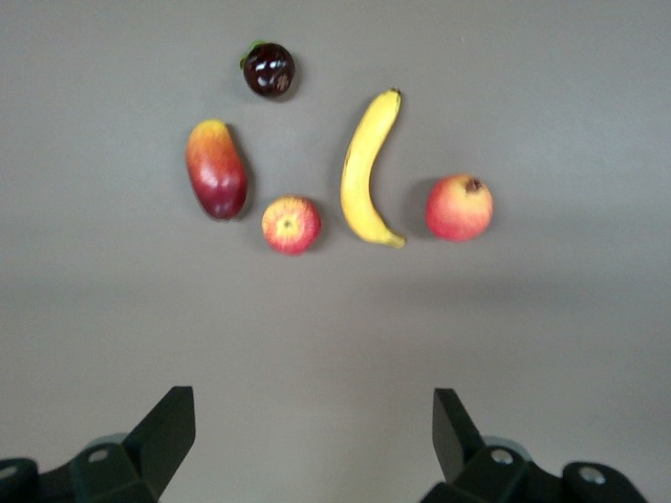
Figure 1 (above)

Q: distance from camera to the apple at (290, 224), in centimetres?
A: 47.8
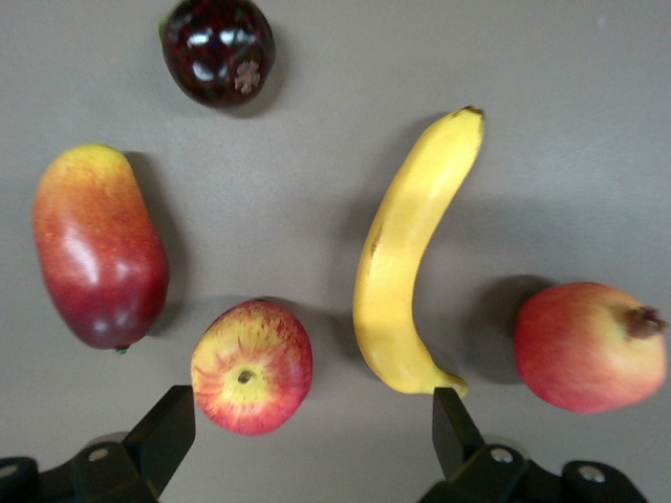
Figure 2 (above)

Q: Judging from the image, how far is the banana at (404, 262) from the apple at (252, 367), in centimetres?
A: 10.5
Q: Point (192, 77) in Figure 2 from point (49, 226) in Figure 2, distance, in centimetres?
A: 11.2
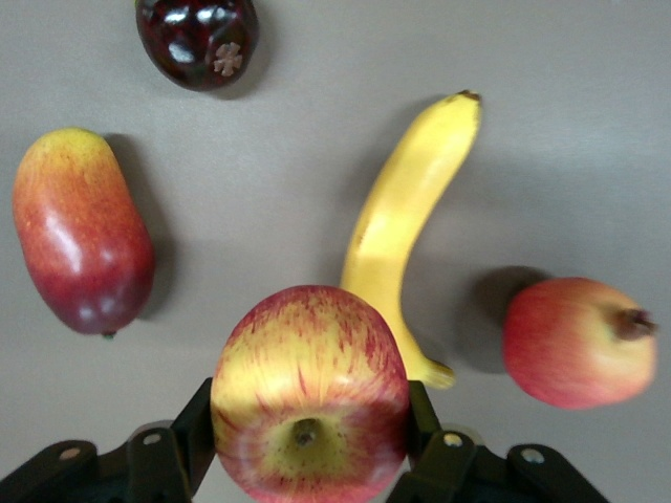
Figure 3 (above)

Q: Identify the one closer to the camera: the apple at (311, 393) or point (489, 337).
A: apple at (311, 393)
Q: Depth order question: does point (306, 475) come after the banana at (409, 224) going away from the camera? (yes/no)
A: no
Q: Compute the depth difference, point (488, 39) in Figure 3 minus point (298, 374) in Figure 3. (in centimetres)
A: 12.0
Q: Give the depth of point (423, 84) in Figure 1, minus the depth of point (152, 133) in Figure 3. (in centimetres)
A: 24.6
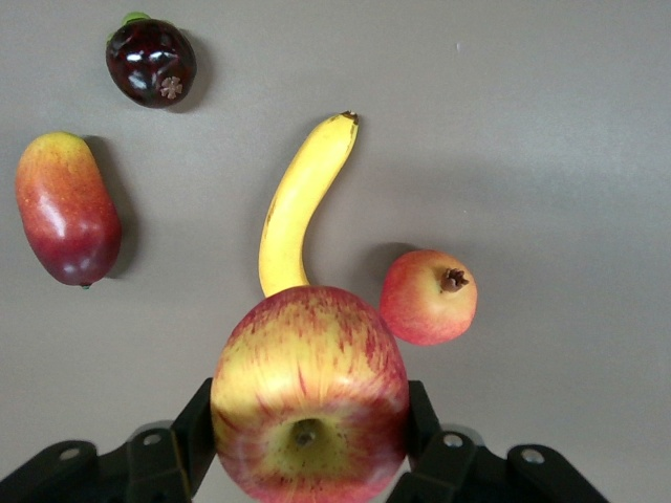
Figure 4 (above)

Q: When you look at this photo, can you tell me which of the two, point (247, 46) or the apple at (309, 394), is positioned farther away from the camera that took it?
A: point (247, 46)
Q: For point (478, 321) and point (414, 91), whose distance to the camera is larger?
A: point (478, 321)
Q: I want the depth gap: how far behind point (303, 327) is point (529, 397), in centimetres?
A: 28.0
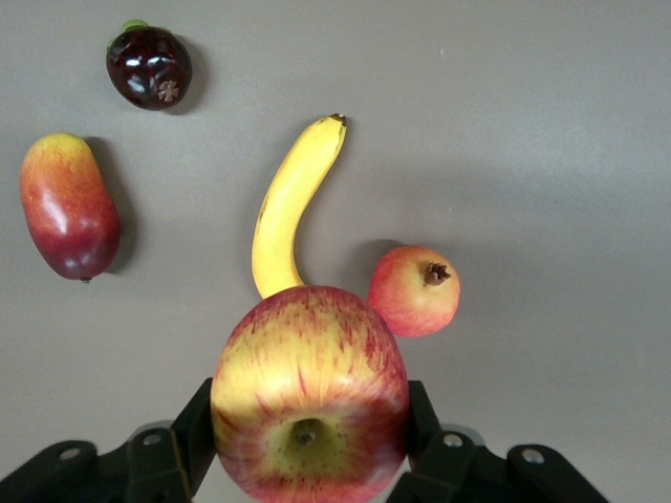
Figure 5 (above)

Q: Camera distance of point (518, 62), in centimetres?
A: 34.4
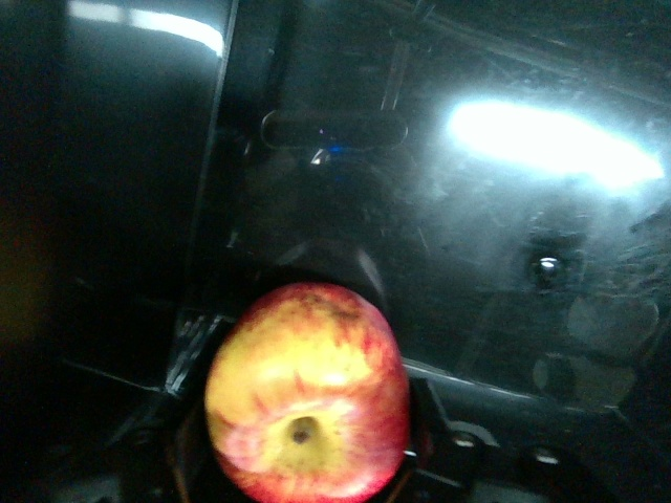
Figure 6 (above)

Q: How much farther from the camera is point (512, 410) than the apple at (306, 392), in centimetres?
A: 7.3
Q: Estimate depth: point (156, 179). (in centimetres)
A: 16.3
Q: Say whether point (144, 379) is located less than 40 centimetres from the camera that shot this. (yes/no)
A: yes
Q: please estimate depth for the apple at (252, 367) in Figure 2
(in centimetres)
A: 22.5
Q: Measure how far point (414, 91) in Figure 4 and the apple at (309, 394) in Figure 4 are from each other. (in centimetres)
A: 28.6
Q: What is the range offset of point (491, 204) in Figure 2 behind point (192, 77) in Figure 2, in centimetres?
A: 5.9
